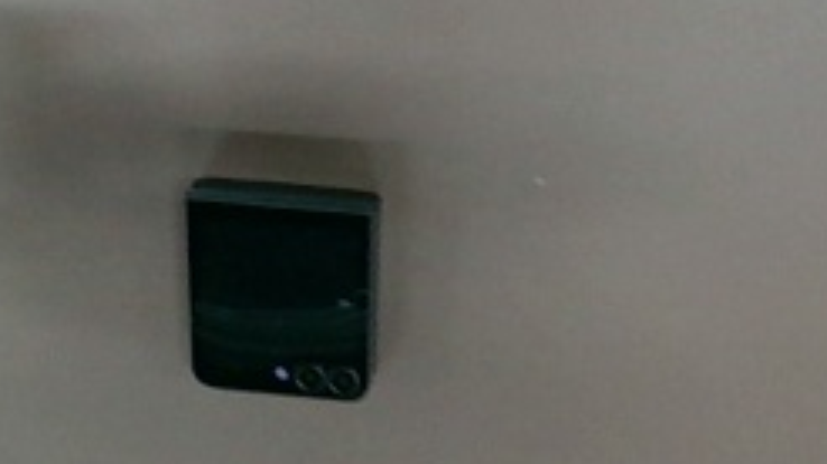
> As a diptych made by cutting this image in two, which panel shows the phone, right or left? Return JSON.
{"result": "left"}
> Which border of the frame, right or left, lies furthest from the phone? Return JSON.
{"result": "right"}
